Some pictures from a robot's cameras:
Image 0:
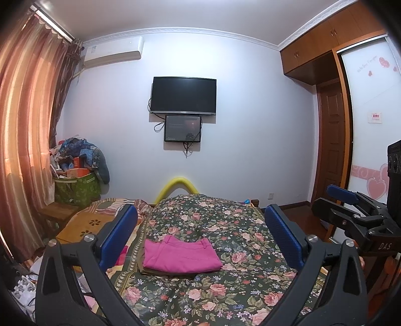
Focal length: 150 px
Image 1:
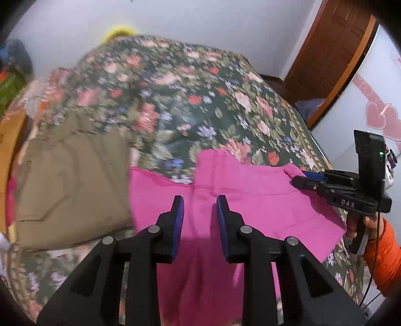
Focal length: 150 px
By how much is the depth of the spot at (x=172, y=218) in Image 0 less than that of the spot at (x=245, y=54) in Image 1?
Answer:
57 cm
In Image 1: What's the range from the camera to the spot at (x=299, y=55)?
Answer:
roughly 140 cm
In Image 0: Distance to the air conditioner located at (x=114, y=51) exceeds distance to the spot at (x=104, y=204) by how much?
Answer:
roughly 29 cm
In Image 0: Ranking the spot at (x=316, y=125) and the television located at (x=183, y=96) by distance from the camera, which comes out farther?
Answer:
the spot at (x=316, y=125)
